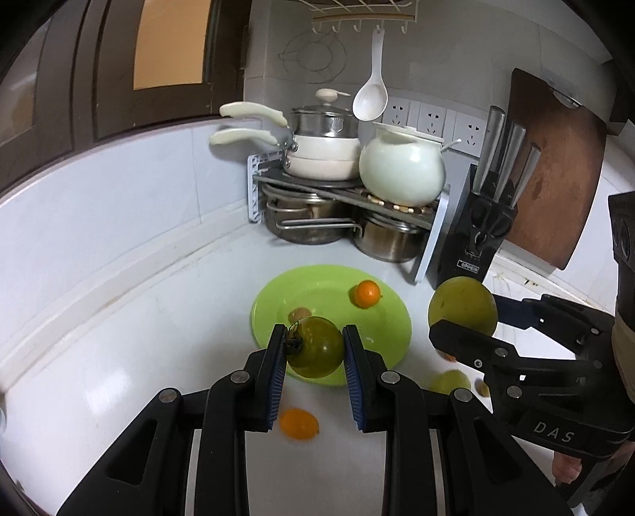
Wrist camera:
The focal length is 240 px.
| the orange near (367,296) real width | 4.2 cm. |
| depth to the lime-green plastic plate | 39.0 cm. |
| direct distance the lime-green plastic plate near (320,289)–the orange near (367,296) | 8.2 cm. |
| the orange near (367,296) depth (from camera) | 34.0 cm. |
